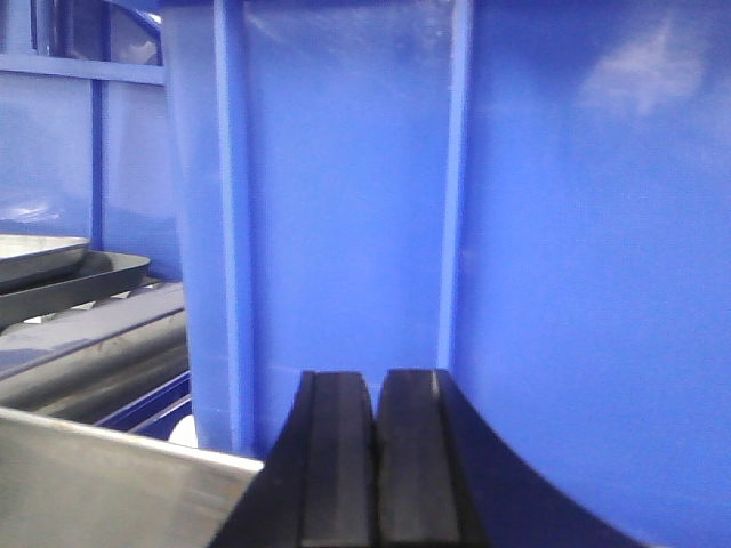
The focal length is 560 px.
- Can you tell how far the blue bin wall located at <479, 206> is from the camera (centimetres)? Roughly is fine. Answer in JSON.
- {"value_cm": 17}
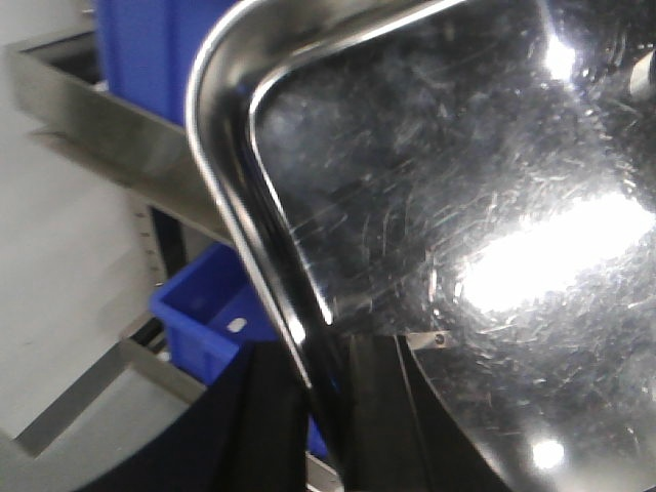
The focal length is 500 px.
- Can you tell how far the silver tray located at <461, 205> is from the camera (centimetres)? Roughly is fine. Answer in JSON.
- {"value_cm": 15}
